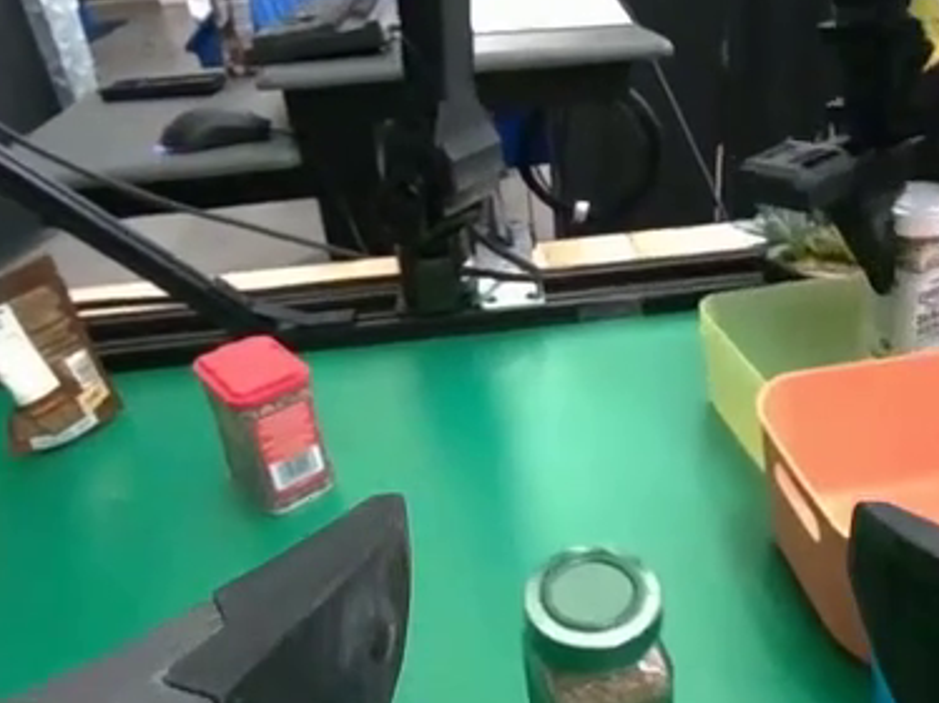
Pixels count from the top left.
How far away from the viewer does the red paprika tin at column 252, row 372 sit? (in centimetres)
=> The depth is 44.9 centimetres.
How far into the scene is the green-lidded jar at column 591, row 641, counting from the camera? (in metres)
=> Somewhere near 0.246 metres.
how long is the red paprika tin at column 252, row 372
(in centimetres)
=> Somewhere around 9.8 centimetres.
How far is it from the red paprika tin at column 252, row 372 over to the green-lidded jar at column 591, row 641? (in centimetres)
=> Around 28.4 centimetres.
